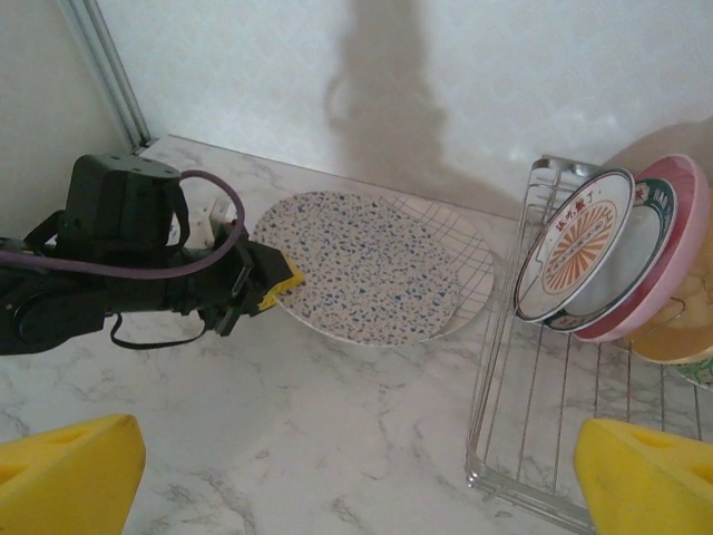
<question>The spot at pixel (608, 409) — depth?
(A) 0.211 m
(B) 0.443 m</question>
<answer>(B)</answer>
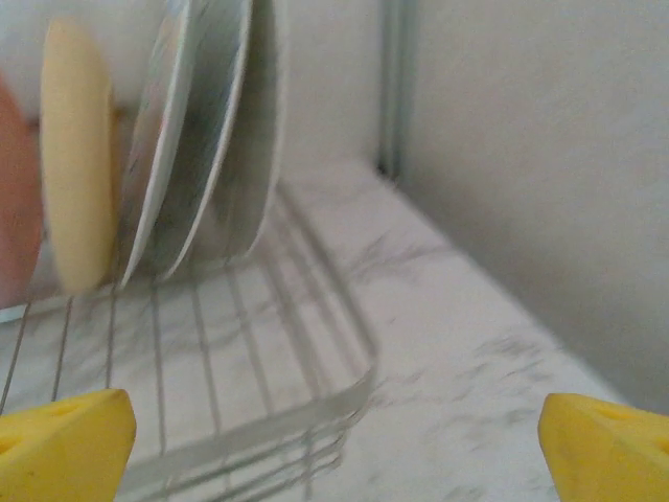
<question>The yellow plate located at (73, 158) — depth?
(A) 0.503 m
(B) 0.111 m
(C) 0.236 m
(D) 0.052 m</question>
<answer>(C)</answer>
